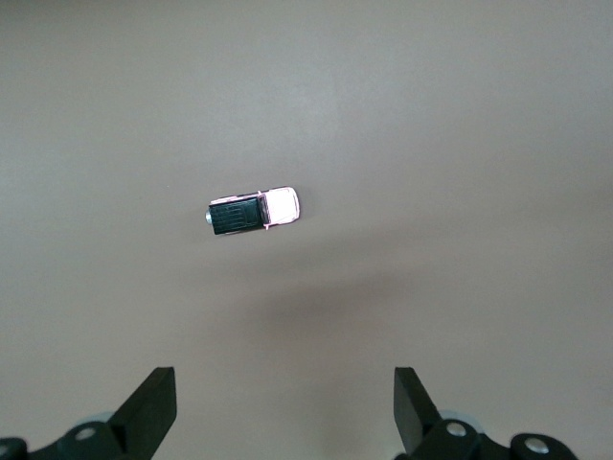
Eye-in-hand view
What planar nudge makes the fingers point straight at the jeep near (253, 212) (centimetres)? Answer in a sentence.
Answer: Go 7.0cm left and 6.1cm up.
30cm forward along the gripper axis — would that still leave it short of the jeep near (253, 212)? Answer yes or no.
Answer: yes
